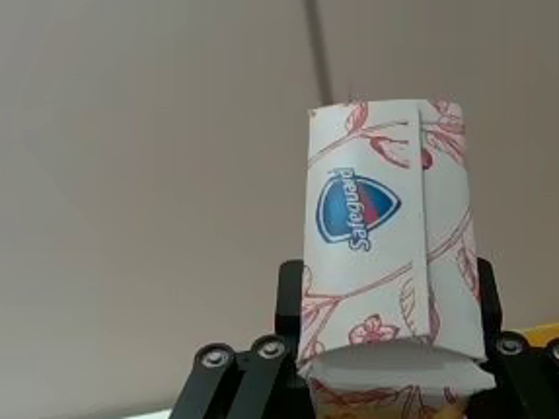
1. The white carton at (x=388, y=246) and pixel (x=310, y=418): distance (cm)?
3.8 cm
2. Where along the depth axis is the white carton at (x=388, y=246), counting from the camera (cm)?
14.9 cm
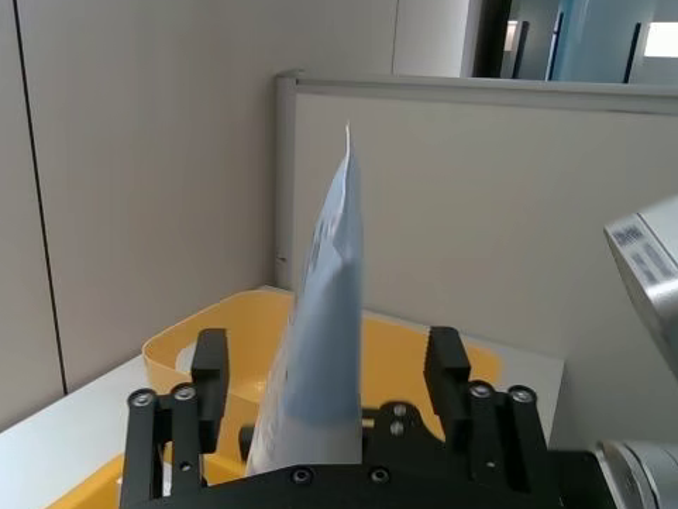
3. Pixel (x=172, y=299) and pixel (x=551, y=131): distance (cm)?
52.1 cm
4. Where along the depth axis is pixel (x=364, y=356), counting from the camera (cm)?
58.7 cm
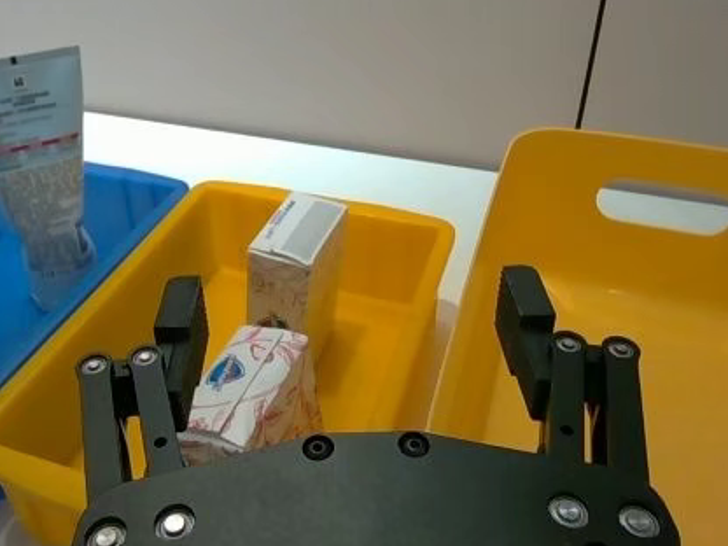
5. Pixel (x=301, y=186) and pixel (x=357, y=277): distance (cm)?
15.3 cm
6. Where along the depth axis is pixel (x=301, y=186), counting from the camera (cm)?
58.1 cm
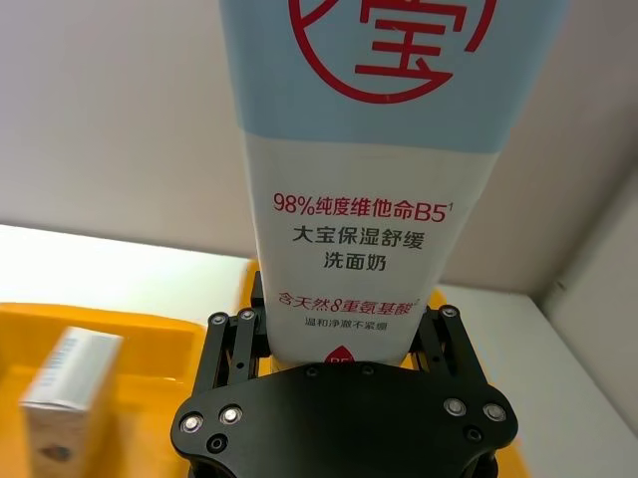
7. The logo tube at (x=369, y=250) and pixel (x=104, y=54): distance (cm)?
38.3 cm
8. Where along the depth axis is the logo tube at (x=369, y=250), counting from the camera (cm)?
9.7 cm
